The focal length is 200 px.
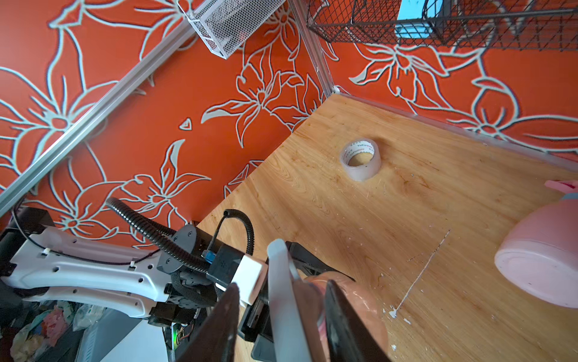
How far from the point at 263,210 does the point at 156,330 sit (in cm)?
44.1

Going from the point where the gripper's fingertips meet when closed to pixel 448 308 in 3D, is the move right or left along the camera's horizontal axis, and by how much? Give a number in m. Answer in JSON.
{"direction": "right", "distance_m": 0.258}

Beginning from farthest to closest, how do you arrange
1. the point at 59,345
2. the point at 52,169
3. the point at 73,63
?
1. the point at 59,345
2. the point at 52,169
3. the point at 73,63

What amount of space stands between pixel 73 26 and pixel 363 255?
2.536 ft

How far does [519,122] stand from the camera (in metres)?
0.376

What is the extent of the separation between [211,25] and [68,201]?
0.615 m

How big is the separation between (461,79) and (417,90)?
0.104 metres

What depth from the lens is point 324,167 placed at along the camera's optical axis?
596 mm

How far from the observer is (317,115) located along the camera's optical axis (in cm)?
75.2

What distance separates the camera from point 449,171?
0.421 metres

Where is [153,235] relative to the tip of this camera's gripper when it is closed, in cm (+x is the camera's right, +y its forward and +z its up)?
(-11.5, 8.4, 0.2)

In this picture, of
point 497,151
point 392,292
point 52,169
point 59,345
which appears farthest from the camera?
point 59,345

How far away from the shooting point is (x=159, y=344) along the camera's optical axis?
548mm

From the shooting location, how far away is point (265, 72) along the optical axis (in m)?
0.678

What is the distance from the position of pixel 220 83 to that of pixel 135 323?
754 mm

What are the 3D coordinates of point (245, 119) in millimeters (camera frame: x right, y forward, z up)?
(-132, 720, 190)

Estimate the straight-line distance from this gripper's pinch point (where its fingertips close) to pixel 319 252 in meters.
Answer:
0.398

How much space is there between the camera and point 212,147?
710mm

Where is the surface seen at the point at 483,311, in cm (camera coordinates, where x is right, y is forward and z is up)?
(29.4, 29.6, -18.4)

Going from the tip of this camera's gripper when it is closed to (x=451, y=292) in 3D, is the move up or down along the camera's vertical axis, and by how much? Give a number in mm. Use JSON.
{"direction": "down", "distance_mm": 122}

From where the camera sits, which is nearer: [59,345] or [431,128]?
[431,128]

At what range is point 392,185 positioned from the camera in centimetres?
46.5

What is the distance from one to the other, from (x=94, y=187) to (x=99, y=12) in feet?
1.398

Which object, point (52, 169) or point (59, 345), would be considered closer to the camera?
point (52, 169)

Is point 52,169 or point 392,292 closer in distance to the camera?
point 392,292

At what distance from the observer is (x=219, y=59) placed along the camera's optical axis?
0.599 meters

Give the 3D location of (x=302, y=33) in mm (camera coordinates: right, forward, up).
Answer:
(65, 670, 443)
